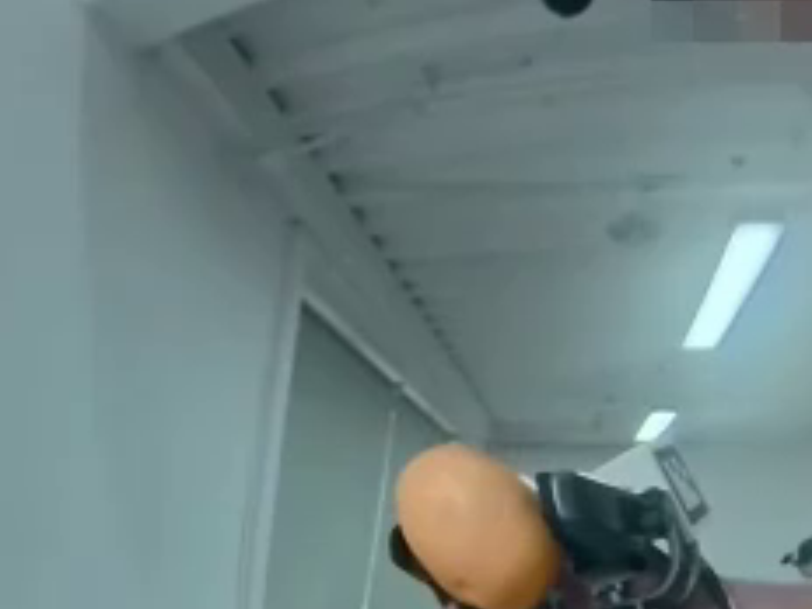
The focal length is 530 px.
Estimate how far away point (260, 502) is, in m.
1.658
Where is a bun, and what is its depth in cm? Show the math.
Location: (467, 530)
Edges: (396, 477), (550, 587)
Size in pixels = sqrt((550 - 396)**2 + (587 - 477)**2) = 189 px
Real size ~ 8.5 cm
Distance from the camera = focal length * real size / size in pixels = 530 * 8.5 / 189 = 23.8 cm
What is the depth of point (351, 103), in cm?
156.0
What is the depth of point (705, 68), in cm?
120.7
